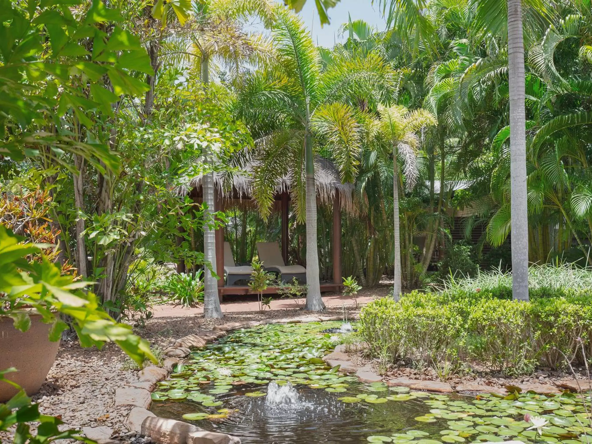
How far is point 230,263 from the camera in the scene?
13.6m

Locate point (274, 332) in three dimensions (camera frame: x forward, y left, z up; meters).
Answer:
(7.92, 0.31, -1.59)

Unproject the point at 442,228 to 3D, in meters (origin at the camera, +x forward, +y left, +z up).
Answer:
(14.04, -3.76, -0.16)

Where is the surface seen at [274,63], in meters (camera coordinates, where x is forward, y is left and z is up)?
(9.54, 0.37, 2.76)

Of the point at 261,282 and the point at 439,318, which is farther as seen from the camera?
the point at 261,282

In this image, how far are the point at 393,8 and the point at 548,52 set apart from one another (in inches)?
166

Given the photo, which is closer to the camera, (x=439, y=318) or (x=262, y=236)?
(x=439, y=318)

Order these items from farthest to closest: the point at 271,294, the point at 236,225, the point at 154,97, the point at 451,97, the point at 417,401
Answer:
the point at 236,225
the point at 271,294
the point at 451,97
the point at 154,97
the point at 417,401

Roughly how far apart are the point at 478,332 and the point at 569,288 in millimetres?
1716

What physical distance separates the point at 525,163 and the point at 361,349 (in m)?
2.60

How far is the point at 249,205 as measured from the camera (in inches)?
620

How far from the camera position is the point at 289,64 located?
974cm

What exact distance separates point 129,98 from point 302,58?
4.91 meters

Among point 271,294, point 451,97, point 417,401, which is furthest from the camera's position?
point 271,294

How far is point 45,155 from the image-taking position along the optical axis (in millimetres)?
1252

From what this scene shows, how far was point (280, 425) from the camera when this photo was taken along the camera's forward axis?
154 inches

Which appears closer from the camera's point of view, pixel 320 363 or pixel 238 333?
pixel 320 363

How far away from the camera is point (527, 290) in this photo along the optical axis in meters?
5.44

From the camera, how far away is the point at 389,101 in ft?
37.6

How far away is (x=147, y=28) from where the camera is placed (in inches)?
265

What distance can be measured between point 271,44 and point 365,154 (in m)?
4.55

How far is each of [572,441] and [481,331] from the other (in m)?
1.69

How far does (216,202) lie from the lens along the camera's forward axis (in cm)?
1208
